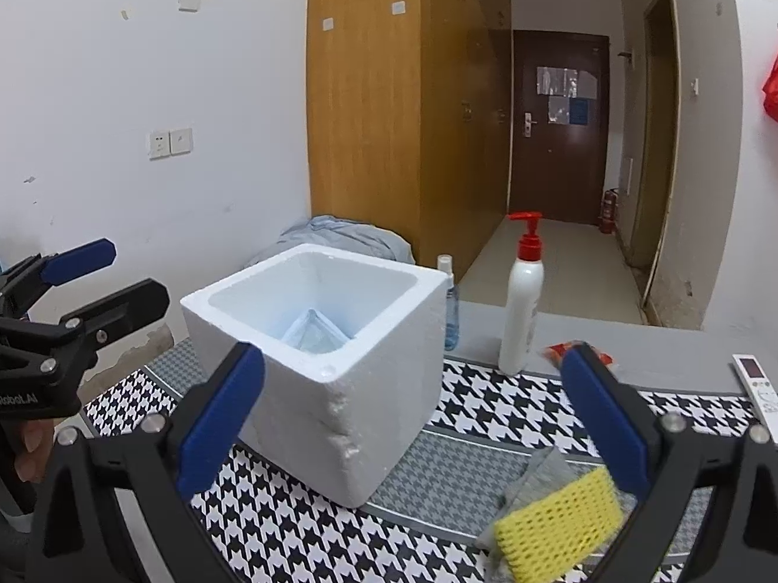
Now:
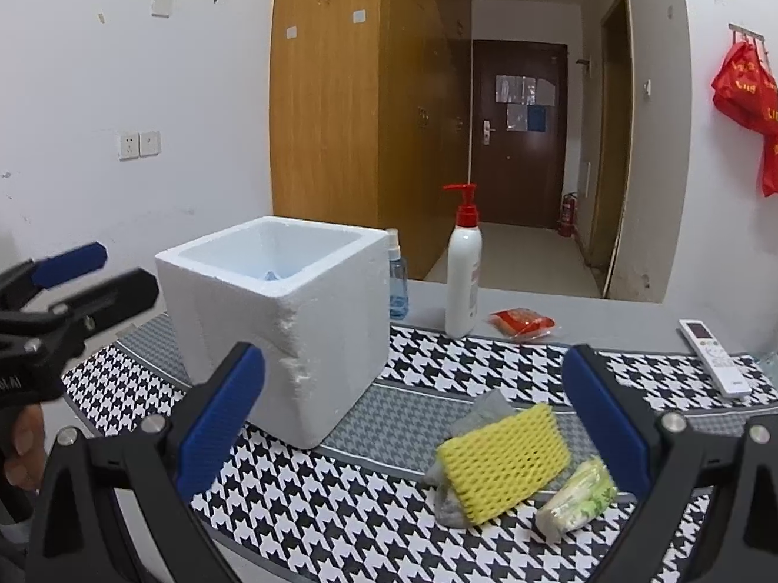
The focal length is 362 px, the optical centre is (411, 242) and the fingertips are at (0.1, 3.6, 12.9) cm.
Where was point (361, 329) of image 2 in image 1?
[414, 382]
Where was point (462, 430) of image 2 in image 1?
[519, 496]
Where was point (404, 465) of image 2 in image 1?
[454, 527]
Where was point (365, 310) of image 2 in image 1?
[420, 363]
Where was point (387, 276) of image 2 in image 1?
[444, 316]
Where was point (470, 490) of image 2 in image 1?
[524, 564]
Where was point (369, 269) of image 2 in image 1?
[427, 319]
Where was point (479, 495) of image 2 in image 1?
[533, 568]
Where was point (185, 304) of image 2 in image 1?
[215, 355]
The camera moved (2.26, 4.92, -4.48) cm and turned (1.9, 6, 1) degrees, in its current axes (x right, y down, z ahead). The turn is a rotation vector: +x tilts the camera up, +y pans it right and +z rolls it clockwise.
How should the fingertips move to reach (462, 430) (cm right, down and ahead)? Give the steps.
In image 1: (519, 496)
Lens distortion: too large to triangulate
Depth ≈ 27.4 cm
Right of the camera ≈ 4.3 cm
Down from the camera ≈ 15.9 cm
Offset = (right, down, depth) - fingertips = (4.3, 15.9, 27.4) - (0.1, 3.6, 12.9) = (4.2, 12.3, 14.5) cm
Between the fingers? no
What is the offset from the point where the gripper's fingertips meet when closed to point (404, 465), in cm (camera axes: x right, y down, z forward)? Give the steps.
In image 1: (454, 527)
Lens distortion: too large to triangulate
Depth ≈ 26.6 cm
Right of the camera ≈ -0.6 cm
Down from the camera ≈ 19.1 cm
Offset = (right, down, depth) - fingertips = (-0.6, 19.1, 26.6) - (0.1, 3.6, 12.9) = (-0.7, 15.5, 13.7) cm
Between the fingers? no
